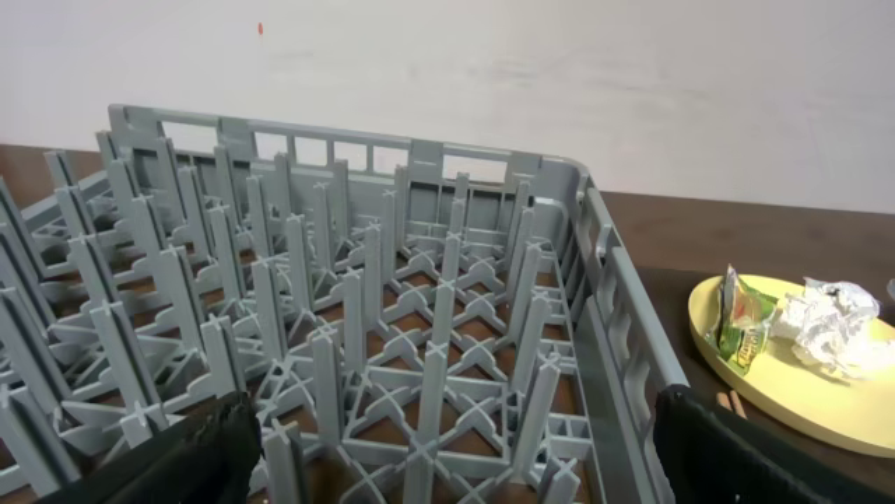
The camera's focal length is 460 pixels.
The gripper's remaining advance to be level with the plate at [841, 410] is 16.6cm.
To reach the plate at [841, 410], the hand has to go right.
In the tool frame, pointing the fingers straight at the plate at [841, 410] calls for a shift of 27.6cm to the right and 16.8cm down.
